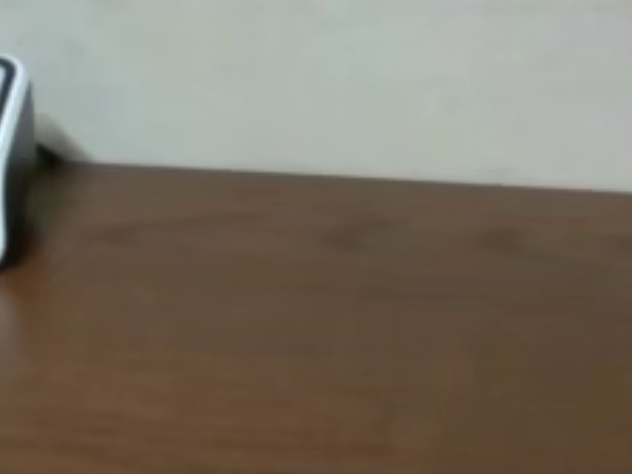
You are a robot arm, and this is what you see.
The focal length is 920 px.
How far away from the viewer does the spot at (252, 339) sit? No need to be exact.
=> The picture puts the spot at (252, 339) at a depth of 44 centimetres.
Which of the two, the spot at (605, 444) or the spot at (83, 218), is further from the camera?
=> Of the spot at (605, 444) and the spot at (83, 218), the one sitting further away is the spot at (83, 218).
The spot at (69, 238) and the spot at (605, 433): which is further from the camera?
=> Checking the spot at (69, 238) against the spot at (605, 433), the farther from the camera turns out to be the spot at (69, 238).
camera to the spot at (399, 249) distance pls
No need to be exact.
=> The spot at (399, 249) lies at roughly 53 centimetres from the camera.
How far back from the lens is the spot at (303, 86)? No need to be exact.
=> The spot at (303, 86) sits 60 centimetres from the camera.
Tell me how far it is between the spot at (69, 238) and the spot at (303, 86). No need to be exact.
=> The spot at (69, 238) and the spot at (303, 86) are 18 centimetres apart.
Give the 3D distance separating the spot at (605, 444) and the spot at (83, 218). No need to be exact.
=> The real-world distance between the spot at (605, 444) and the spot at (83, 218) is approximately 32 centimetres.
